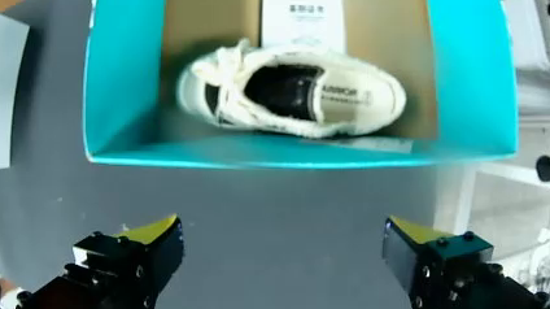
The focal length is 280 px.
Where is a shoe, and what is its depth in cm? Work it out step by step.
Pixel: (306, 91)
Opposite edges: (286, 132), (297, 44)
Apparent size = √((297 - 286)² + (132 - 44)²) = 89 px
Actual size ≈ 8.4 cm
Depth = focal length × actual size / apparent size = 280 × 8.4 / 89 = 26.4 cm
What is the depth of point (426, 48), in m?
0.343
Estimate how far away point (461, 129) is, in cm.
29.3
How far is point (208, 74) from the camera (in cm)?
27.4
